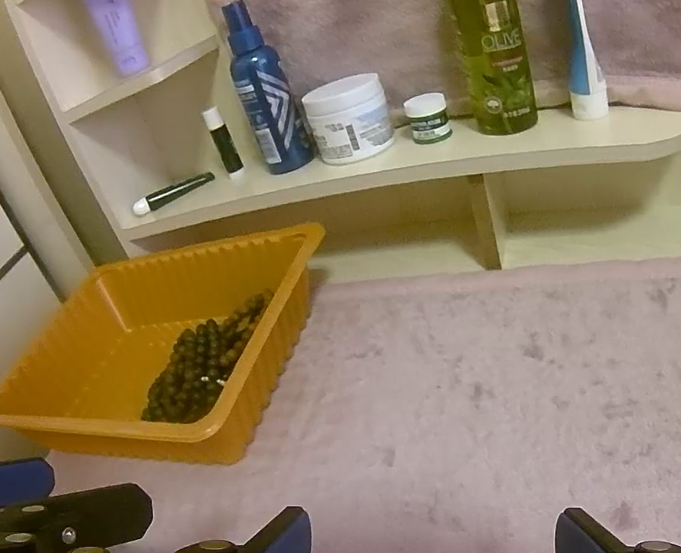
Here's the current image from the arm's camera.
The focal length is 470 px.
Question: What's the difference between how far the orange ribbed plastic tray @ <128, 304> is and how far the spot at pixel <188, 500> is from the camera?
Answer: The orange ribbed plastic tray @ <128, 304> sits 7.3 inches further back.

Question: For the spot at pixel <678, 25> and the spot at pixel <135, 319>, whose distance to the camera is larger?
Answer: I'd go with the spot at pixel <135, 319>.

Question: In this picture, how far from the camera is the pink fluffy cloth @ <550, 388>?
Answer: The camera is 11.2 inches from the pink fluffy cloth @ <550, 388>.

